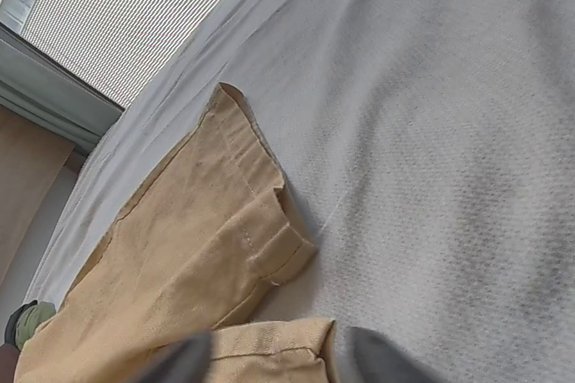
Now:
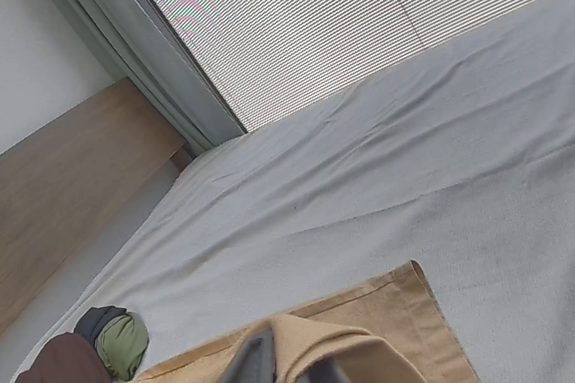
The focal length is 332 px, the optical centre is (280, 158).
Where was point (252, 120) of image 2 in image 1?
[127, 98]
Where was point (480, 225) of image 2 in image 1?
[272, 46]
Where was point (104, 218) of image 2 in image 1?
[17, 243]
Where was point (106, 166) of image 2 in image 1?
[2, 193]
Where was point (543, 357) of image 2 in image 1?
[324, 100]
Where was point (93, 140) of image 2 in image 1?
out of view
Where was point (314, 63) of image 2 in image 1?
[164, 20]
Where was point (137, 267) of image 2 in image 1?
[50, 266]
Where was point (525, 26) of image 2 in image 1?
out of view
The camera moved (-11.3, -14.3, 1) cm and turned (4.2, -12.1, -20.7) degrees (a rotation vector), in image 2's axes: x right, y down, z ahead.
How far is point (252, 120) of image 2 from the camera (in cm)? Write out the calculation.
Match in image 1: (127, 98)
Lens distortion: too large to triangulate
Depth ≈ 138.1 cm
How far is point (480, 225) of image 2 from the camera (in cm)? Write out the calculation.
Match in image 1: (272, 46)
Lens distortion: too large to triangulate
Depth ≈ 31.1 cm
